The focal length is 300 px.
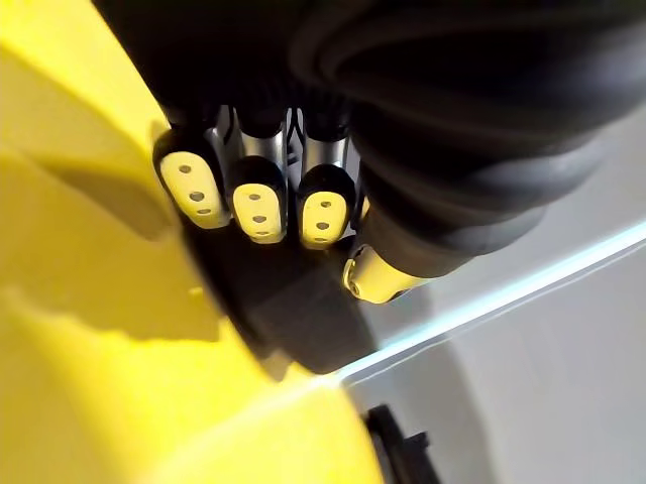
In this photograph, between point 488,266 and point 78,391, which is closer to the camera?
point 78,391

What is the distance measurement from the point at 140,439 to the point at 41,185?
91mm

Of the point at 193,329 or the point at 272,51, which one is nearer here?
the point at 272,51

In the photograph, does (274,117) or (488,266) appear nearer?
(274,117)

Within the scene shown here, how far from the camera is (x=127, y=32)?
0.06 metres

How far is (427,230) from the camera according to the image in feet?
0.22

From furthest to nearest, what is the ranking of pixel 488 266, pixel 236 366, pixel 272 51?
pixel 488 266
pixel 236 366
pixel 272 51

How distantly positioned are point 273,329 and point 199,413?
0.04 meters

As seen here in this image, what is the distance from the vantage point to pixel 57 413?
0.09 meters

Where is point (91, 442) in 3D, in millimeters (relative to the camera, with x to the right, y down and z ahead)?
(-74, 59, 95)

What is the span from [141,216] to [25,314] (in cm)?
4.7

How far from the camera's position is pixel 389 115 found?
0.06 metres

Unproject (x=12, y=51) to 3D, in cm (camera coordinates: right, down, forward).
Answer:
(-15.3, -9.7, 14.2)

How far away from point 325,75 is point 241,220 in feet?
0.19

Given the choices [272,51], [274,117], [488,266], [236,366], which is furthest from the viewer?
[488,266]

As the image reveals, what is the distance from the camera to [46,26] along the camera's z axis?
0.17 m

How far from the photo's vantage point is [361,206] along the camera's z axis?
89 millimetres

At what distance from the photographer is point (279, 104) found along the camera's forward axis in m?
0.08

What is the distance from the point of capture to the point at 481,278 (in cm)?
80.3

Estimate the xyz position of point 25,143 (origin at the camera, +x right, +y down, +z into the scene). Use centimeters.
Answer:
(-12.8, -4.6, 12.7)

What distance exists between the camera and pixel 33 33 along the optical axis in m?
0.16

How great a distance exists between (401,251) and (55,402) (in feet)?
0.38

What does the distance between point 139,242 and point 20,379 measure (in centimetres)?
5.0
